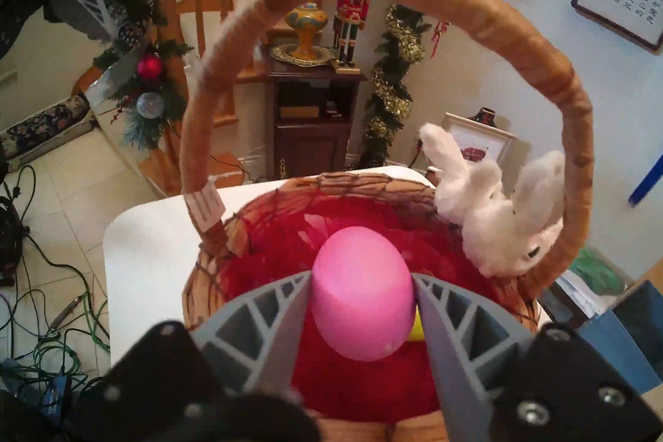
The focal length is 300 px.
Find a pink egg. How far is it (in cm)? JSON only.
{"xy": [363, 289], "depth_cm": 10.2}
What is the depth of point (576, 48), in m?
0.994
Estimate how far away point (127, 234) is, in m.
0.318
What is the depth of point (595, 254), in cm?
113.8
